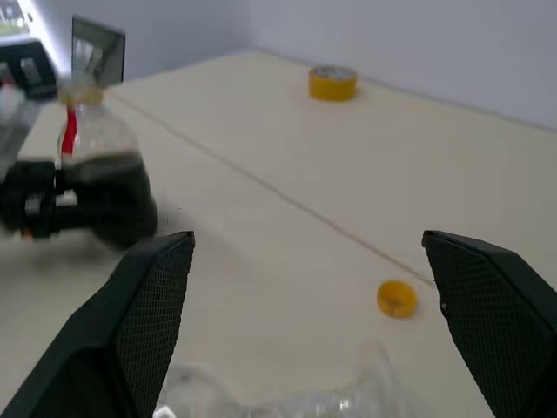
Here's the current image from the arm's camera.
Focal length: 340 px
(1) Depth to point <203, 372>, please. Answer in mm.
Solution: around 229mm
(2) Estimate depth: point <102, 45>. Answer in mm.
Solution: around 856mm
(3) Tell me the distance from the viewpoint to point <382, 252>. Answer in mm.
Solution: around 312mm
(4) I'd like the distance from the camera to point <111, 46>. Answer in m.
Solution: around 0.834m
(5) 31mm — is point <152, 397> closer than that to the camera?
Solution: no
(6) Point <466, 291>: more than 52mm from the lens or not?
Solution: yes
